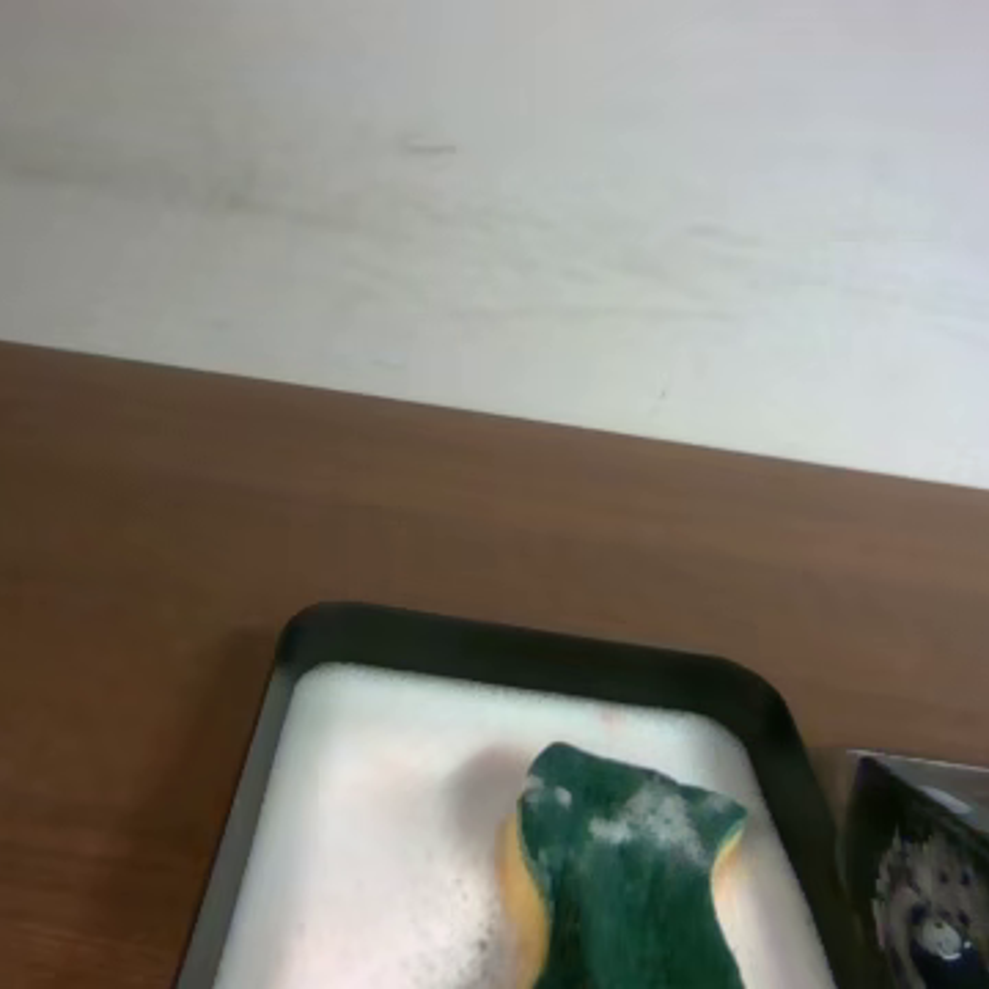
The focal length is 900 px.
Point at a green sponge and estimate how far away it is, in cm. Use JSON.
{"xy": [622, 836], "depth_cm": 26.9}
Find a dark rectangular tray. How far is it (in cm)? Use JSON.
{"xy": [342, 633], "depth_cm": 34.7}
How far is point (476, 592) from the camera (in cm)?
43.5
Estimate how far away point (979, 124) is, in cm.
51.5
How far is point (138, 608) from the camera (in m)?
0.389
